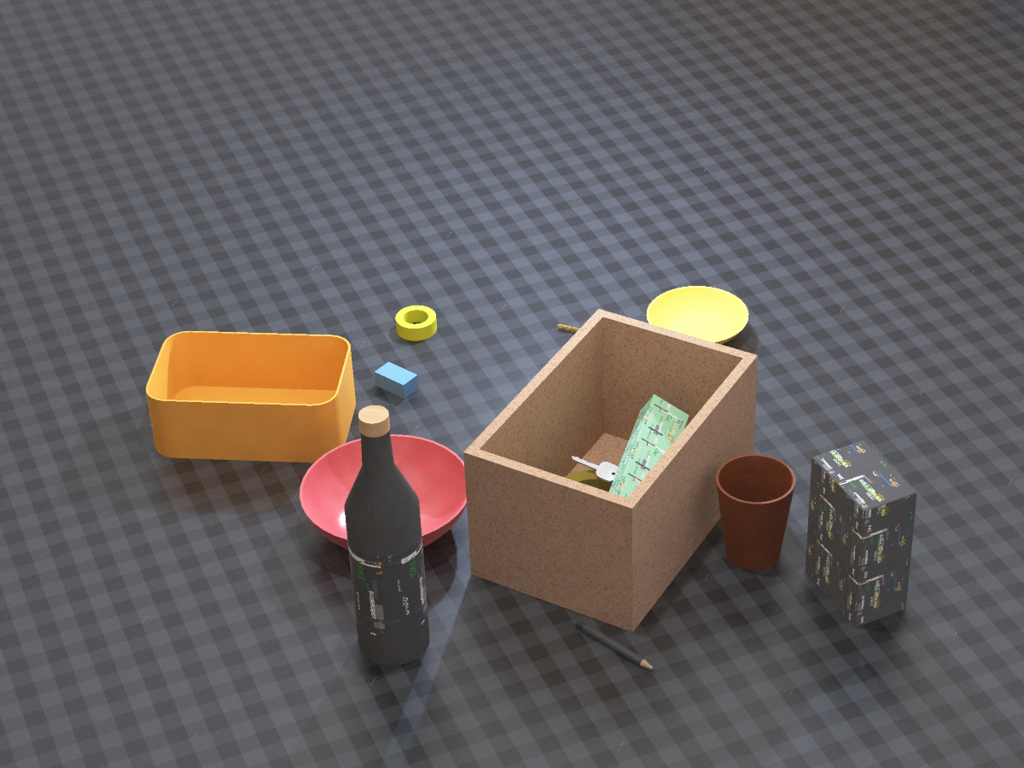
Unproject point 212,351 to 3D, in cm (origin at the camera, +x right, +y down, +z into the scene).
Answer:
(-36.4, -4.0, 266.5)

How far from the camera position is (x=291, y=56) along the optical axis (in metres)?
3.40

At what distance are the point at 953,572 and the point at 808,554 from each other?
161 millimetres

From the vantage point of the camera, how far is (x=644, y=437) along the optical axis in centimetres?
241.9

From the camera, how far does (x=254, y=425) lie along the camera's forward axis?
8.361ft

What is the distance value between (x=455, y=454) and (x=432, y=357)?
0.28 meters

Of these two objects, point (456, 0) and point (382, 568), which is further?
point (456, 0)

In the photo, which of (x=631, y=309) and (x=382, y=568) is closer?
(x=382, y=568)

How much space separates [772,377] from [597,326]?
0.29m

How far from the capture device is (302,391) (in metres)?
2.68

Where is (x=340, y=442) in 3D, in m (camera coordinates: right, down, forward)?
(-0.201, 0.069, 2.576)

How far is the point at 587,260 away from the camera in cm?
290.2

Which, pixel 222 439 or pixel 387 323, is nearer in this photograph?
pixel 222 439

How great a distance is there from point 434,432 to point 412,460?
0.10 meters

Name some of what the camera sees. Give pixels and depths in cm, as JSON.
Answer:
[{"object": "bottle", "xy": [386, 551], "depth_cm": 219.9}]

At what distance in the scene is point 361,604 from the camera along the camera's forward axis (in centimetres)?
225.7

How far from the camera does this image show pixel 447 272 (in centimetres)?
289.0

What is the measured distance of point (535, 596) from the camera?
236.8 centimetres
